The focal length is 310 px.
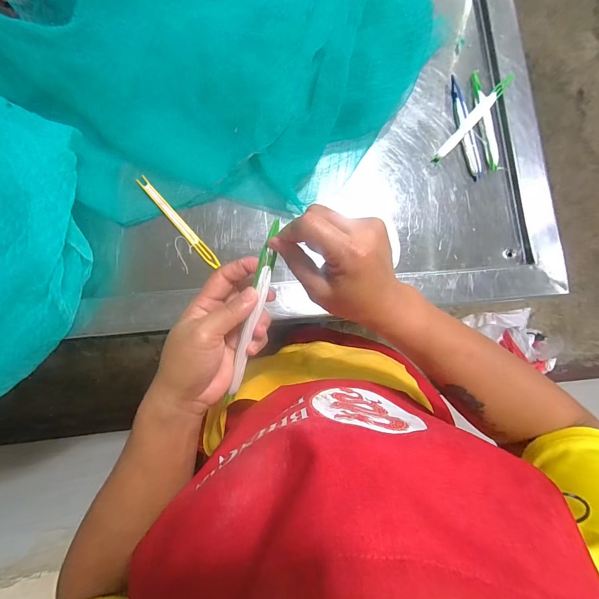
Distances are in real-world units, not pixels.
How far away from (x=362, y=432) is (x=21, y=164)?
461 mm

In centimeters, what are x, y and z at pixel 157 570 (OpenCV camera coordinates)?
(-8.4, 16.1, 18.7)

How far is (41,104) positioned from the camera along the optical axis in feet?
1.410

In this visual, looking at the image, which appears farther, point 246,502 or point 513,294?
point 513,294

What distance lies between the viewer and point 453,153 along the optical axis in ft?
1.681

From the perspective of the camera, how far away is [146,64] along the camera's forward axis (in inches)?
17.08

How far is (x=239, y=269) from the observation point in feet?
0.893

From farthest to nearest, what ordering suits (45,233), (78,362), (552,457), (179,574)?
1. (78,362)
2. (45,233)
3. (552,457)
4. (179,574)

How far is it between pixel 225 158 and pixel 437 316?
0.364 meters

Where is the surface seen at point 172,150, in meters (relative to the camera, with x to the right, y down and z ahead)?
(-0.185, -0.217, 0.456)

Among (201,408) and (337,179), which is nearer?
(201,408)

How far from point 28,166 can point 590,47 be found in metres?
2.298

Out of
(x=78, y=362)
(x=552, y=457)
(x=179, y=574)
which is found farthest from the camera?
(x=78, y=362)

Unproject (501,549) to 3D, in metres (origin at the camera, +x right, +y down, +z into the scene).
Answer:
(0.099, 0.123, 0.154)

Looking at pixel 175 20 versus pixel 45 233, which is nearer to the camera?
pixel 45 233

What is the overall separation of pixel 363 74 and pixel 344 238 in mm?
354

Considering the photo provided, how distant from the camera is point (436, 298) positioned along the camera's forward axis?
469mm

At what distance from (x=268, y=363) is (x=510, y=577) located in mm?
317

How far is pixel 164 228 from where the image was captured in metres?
0.456

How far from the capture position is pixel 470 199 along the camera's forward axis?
51.3cm

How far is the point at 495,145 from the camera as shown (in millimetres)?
516

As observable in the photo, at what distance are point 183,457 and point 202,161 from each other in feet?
1.270

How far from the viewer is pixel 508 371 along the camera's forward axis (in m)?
0.270
